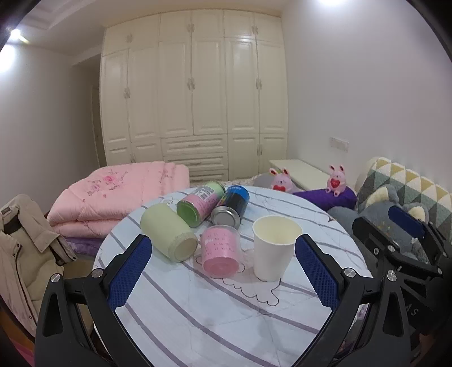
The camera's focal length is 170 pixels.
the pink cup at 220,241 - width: 6.0 centimeters
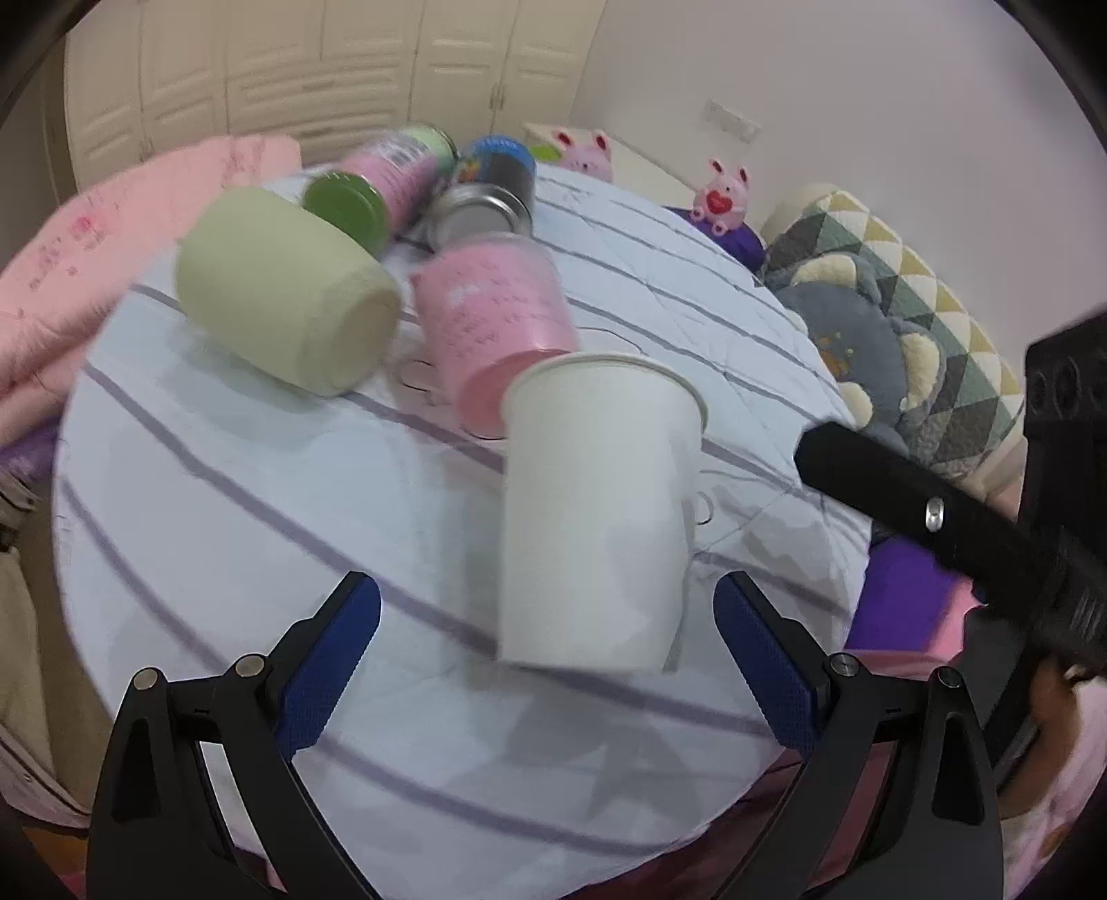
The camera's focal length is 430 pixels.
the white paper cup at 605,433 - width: 5.4 centimeters
